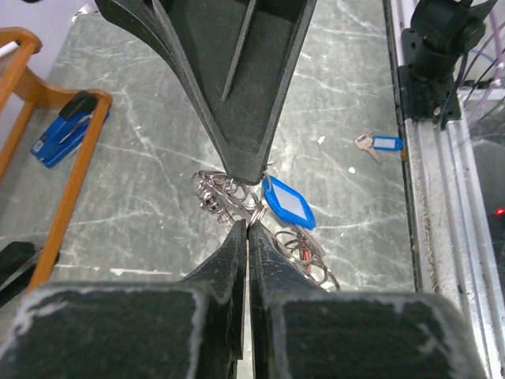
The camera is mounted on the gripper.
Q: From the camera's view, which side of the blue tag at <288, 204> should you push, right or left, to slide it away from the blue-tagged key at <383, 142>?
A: right
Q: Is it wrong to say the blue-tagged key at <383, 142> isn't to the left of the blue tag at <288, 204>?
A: no
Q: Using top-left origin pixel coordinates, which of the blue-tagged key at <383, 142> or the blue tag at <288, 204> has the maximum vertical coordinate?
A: the blue tag
